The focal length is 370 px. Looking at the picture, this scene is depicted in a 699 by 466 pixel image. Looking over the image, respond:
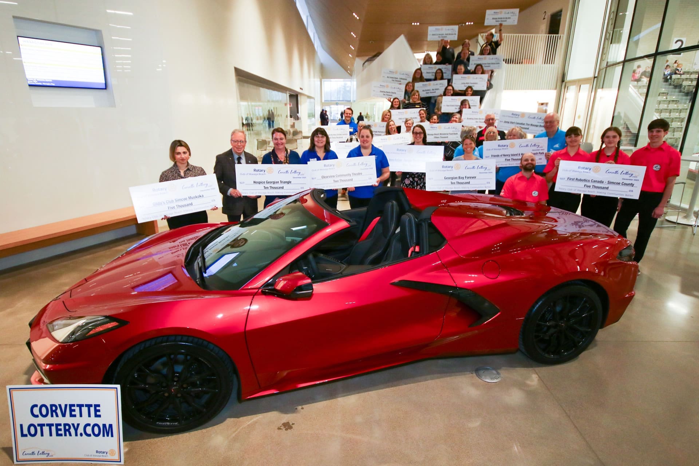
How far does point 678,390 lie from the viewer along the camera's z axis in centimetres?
262

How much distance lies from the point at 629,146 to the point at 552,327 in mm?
10174

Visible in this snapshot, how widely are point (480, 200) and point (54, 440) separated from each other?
344cm

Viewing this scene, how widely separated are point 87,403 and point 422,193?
2.67 m

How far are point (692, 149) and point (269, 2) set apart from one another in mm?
12555

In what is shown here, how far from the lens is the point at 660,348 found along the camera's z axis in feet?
10.2

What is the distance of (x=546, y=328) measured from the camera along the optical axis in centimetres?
273

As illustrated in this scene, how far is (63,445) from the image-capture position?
1900mm

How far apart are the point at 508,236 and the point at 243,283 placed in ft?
5.90

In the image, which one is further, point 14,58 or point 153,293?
point 14,58

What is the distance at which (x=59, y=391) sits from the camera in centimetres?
182

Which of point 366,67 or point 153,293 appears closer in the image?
point 153,293

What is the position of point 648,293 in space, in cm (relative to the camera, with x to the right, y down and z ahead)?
(328, 66, 409)

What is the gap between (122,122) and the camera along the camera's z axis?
5.79 m

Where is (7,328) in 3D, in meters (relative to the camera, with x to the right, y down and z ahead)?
(-3.07, 0.86, 3.35)

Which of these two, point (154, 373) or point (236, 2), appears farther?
point (236, 2)

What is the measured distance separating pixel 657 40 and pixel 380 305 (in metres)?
11.4

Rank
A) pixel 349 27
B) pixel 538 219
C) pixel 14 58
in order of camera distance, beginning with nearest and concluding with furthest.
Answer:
pixel 538 219 < pixel 14 58 < pixel 349 27

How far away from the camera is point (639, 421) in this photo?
2.34m

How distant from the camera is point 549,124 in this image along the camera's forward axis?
5.01 metres

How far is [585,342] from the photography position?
9.31 feet

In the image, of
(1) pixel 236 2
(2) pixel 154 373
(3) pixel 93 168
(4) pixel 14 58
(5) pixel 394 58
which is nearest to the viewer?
(2) pixel 154 373

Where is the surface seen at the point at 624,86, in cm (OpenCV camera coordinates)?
(787, -420, 1068)
